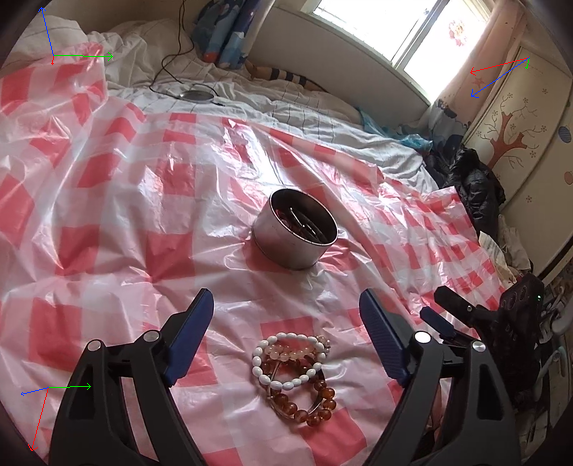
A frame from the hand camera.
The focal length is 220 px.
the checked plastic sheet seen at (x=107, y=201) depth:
18.2 cm.
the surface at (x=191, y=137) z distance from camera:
32.9 cm.
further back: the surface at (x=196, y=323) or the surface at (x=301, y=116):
The surface at (x=301, y=116).
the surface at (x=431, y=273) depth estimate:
39.5 cm.
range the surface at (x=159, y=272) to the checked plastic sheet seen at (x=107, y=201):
10.1 cm.
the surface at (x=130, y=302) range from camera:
14.9 cm.
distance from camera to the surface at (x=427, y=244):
45.8 cm.
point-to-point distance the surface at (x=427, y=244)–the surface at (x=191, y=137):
55.8 cm.
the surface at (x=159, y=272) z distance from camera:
19.5 cm.
